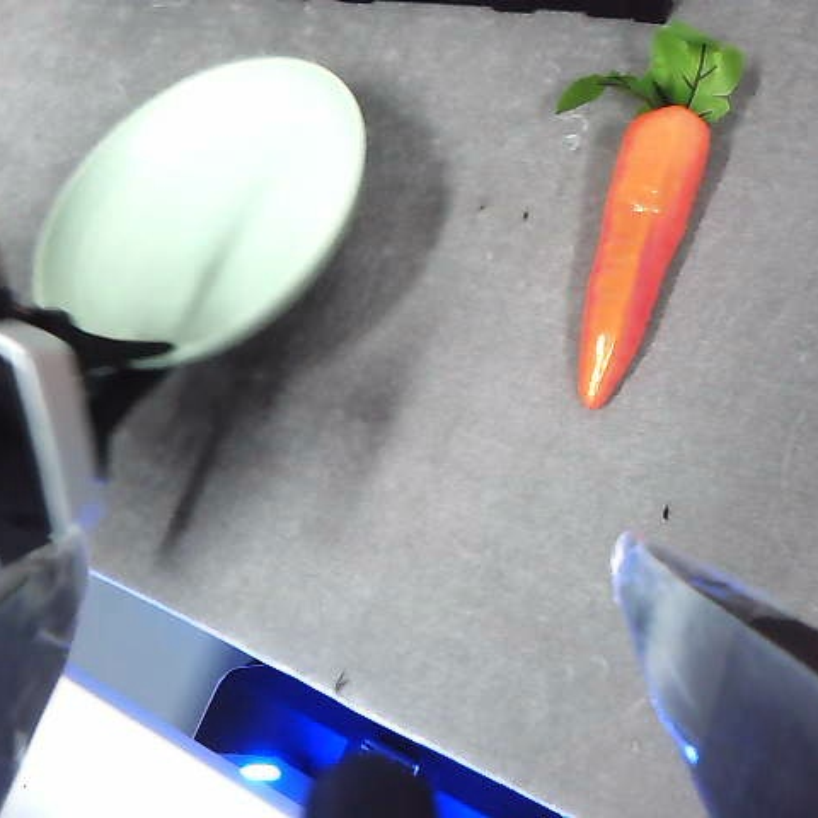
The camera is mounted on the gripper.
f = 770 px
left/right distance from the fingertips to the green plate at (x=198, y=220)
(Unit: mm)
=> 89 mm to the left.
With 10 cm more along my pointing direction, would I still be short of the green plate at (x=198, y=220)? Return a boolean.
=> True
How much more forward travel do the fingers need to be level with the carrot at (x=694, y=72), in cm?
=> 27.2 cm.
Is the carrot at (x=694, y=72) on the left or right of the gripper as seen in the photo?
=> Right.
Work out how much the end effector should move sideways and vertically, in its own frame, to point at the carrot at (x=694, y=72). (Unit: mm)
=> 156 mm to the right; 87 mm up.
